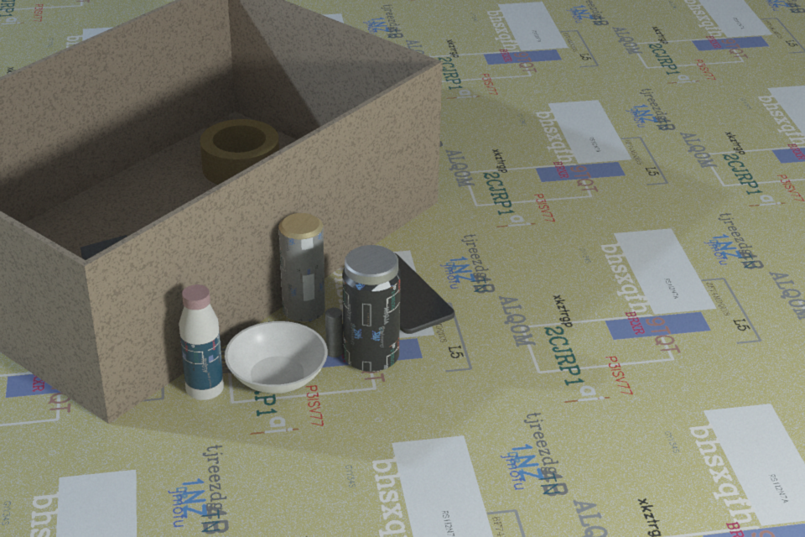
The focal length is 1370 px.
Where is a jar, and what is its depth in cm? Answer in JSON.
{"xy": [371, 308], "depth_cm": 156.3}
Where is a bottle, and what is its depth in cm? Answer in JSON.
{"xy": [200, 344], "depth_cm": 153.5}
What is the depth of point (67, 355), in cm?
153.6
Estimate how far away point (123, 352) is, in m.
1.521
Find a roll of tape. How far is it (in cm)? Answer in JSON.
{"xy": [236, 148], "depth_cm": 201.1}
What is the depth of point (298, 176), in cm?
164.8
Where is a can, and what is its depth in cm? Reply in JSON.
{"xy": [302, 267], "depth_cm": 164.6}
